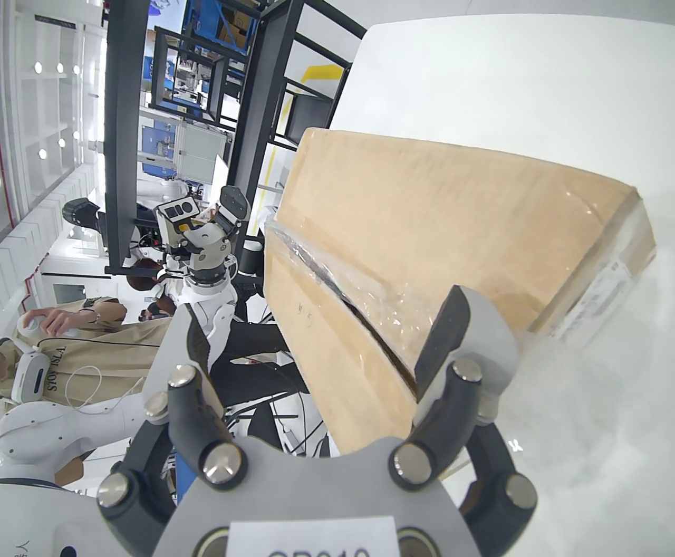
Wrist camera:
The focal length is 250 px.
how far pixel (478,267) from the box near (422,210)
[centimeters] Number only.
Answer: 4.7
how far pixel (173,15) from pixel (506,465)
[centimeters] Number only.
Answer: 423.8
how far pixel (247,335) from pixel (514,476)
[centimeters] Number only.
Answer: 101.5
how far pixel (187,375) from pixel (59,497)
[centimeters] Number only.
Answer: 52.3
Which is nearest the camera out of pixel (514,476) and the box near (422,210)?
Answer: pixel (514,476)
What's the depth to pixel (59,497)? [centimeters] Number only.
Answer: 33.8
